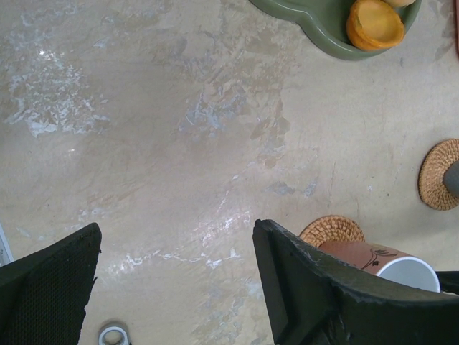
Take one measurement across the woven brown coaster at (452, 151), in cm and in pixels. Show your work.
Actual span ≈ 9.5 cm
Edge pixels: (434, 208), (454, 139)
Apparent span = sqrt((454 - 434)^2 + (208 - 139)^2) = 72 px
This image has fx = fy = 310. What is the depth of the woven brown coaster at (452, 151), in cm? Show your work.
Distance = focal length * actual span / apparent span = 310 * 9.5 / 72 = 40.9 cm
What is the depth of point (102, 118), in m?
0.294
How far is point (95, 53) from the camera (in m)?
0.284
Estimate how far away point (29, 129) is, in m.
0.279
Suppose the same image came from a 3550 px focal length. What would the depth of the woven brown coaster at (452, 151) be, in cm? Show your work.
Distance = focal length * actual span / apparent span = 3550 * 9.5 / 72 = 468.4 cm
